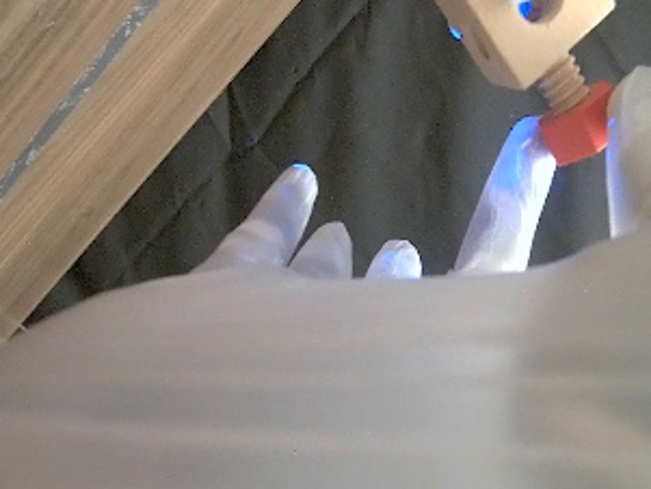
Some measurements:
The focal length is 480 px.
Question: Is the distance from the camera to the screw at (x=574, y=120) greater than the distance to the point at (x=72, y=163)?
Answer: No

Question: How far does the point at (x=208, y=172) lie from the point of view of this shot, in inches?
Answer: About 23.8 in

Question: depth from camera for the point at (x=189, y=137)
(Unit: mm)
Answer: About 594 mm

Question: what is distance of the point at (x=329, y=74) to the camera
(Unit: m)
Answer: About 0.560 m

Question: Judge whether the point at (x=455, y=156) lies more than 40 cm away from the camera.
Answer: Yes

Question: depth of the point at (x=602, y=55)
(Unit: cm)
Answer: About 53.5 cm

